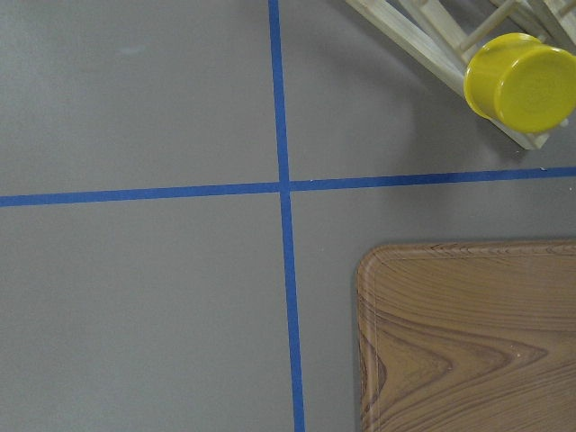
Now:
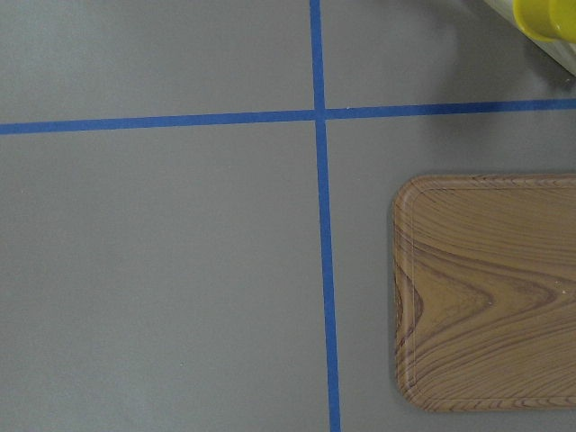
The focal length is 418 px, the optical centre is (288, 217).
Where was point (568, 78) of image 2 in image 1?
[517, 150]
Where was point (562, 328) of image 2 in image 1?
[517, 390]
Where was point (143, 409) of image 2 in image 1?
out of view
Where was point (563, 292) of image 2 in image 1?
[518, 355]
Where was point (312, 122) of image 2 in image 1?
[277, 194]
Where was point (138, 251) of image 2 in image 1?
[104, 324]
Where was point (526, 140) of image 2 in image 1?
[480, 209]
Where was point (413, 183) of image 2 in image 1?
[375, 253]
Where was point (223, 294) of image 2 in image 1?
[191, 365]
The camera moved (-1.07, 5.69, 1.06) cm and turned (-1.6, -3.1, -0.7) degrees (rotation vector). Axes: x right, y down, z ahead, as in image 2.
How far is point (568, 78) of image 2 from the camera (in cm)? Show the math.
Match in image 1: (517, 150)
Lens distortion: small
Without the rotation = (517, 150) rotated by (1.6, 3.1, 0.7) degrees = (549, 139)
Shift in y = 139 − 78 = 61 px
Pixels from centre = 139 − 217 = -78 px
Depth = (focal length × move down − pixels from centre × move ahead) / shift = (418 × 5.69 − (-78) × 1.06) / 61 = (2378.42 − (-82.68)) / 61 = 2461.1 / 61 = 40.3 cm
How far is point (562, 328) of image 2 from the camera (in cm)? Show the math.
Match in image 1: (517, 390)
Lens distortion: small
Without the rotation = (517, 390) rotated by (1.6, 3.1, 0.7) degrees = (542, 385)
Shift in y = 385 − 328 = 57 px
Pixels from centre = 385 − 217 = 168 px
Depth = (focal length × move down − pixels from centre × move ahead) / shift = (418 × 5.69 − 168 × 1.06) / 57 = (2378.42 − 178.08) / 57 = 2200.34 / 57 = 38.6 cm
